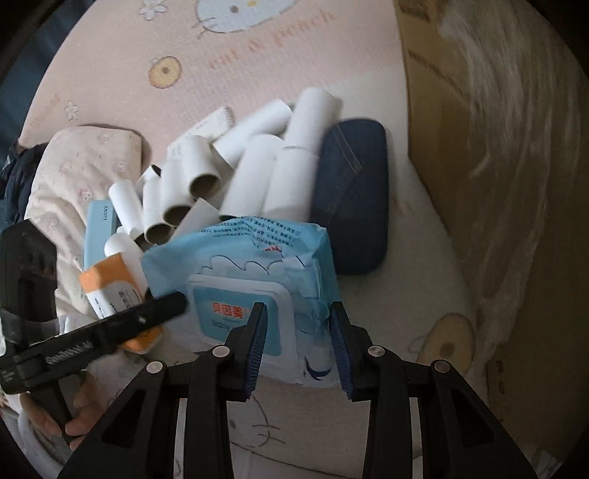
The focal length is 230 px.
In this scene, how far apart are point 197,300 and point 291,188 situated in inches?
4.74

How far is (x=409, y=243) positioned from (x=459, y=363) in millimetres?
108

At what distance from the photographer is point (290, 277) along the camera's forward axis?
116 mm

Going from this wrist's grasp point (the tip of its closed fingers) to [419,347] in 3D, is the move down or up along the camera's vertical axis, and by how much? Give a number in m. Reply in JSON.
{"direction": "down", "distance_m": 0.038}

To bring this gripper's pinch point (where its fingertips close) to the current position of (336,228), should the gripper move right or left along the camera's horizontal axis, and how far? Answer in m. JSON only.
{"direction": "right", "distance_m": 0.032}

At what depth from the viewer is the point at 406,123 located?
20.9 cm

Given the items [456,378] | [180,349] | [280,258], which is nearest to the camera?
[456,378]

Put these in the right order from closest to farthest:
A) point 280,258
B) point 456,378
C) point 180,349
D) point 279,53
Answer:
1. point 456,378
2. point 280,258
3. point 180,349
4. point 279,53

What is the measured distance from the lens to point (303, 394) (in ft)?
0.522

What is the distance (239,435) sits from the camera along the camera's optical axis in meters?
0.160

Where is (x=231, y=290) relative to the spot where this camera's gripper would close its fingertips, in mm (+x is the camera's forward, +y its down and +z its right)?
(4, -10, -40)

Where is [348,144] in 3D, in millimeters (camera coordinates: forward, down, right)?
(193, -97, 51)

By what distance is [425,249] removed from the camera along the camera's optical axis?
0.536 ft

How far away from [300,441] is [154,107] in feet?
1.643

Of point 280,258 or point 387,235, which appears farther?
point 387,235

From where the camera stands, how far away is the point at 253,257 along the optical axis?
4.91 inches

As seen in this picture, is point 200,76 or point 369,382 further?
point 200,76

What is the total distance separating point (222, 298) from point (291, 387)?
0.099m

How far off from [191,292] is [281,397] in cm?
11.5

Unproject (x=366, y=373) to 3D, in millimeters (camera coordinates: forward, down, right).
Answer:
(68, 44, 25)

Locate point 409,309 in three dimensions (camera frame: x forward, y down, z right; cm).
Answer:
(15.3, 4.7, 8.8)

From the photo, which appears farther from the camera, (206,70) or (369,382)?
(206,70)

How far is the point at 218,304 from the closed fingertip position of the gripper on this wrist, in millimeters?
53

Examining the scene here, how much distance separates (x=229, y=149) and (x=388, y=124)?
0.213m

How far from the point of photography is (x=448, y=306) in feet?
0.457

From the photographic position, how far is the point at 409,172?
0.191 meters

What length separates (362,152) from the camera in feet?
0.613
